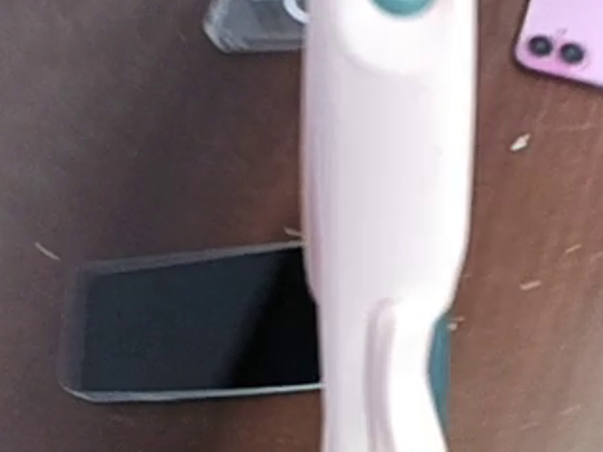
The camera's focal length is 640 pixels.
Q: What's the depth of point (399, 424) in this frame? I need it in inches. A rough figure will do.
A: I'd say 2 inches.
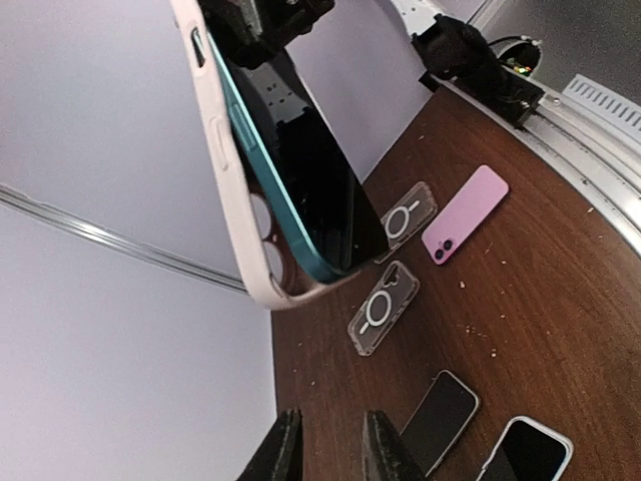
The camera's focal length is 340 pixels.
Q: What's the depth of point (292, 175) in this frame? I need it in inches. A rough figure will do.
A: I'd say 4 inches.
